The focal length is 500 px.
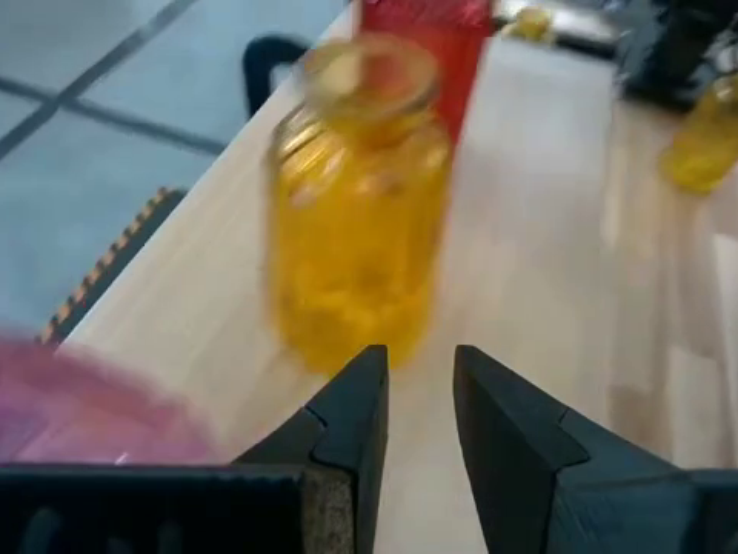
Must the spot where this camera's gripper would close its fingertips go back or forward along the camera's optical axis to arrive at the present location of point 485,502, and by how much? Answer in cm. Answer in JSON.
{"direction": "back", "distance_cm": 2.7}

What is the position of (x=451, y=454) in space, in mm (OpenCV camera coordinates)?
(30, 64, 177)

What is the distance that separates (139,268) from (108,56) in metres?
2.314

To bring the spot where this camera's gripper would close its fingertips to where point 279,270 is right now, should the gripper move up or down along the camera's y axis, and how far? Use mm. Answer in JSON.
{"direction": "up", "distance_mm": 22}

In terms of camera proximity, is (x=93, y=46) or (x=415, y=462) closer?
(x=415, y=462)

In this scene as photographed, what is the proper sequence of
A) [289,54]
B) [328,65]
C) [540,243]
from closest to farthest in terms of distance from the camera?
[328,65]
[540,243]
[289,54]

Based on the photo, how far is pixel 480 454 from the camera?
84mm

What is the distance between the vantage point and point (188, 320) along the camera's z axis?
0.203 m

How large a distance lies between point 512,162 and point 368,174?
0.171 metres

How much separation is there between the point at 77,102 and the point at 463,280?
2123mm

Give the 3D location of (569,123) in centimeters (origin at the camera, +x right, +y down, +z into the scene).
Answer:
(12.2, -9.3, 30.0)

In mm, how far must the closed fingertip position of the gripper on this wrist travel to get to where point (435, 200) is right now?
55

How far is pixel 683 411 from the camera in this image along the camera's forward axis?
13.78 inches

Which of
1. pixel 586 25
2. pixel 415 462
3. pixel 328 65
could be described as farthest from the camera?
pixel 586 25

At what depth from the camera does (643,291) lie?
413 millimetres

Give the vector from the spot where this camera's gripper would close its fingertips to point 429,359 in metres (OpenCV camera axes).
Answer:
(0.012, 0.013, 0.090)

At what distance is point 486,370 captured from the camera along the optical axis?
0.293ft

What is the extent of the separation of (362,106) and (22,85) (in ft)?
7.718

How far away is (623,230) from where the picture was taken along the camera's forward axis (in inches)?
17.94

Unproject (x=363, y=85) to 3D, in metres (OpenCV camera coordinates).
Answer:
(-0.001, -0.047, 0.122)

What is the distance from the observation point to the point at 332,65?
12.5 cm

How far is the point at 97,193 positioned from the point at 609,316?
5.373 ft

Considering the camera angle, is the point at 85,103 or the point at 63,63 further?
the point at 63,63

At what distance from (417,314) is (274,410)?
2.48 inches

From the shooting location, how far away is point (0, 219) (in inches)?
59.91

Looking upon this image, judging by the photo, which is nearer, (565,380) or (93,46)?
(565,380)

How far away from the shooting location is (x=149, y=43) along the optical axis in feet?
7.143
